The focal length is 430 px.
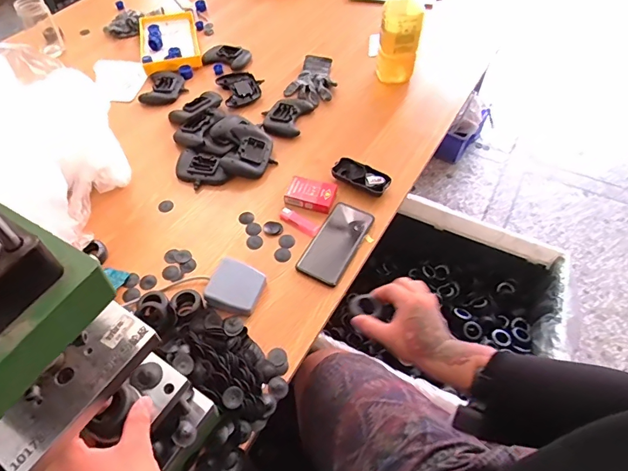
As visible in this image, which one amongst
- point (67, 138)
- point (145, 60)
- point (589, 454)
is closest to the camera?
point (589, 454)

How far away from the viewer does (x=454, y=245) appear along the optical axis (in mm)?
1257

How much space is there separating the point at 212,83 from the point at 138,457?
2.840 ft

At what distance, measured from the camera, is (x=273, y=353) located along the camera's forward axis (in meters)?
0.632

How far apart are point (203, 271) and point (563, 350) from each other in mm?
771

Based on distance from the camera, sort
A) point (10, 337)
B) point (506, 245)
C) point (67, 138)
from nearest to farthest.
point (10, 337) → point (67, 138) → point (506, 245)

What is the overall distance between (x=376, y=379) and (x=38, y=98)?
2.478 ft

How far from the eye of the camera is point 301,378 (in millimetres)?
834

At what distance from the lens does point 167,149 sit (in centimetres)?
89.9

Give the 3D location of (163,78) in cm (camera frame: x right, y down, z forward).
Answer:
(-36.8, -38.2, 102.1)

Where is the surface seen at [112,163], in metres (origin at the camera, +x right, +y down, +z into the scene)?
(-0.392, -0.139, 0.804)

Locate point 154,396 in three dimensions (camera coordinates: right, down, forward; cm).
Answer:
(-17.3, 17.2, 44.8)

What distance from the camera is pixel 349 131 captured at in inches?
44.52

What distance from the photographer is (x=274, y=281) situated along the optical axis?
0.709 metres

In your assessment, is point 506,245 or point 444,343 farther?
point 506,245

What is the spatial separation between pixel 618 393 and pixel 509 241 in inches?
28.47

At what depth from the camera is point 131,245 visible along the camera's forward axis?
0.754 m

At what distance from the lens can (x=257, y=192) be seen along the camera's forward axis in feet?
2.724

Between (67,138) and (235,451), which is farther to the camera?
(67,138)

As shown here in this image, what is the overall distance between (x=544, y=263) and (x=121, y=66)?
4.048ft

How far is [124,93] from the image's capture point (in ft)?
3.583

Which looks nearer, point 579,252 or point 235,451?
point 235,451

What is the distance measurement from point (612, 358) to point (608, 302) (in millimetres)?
192
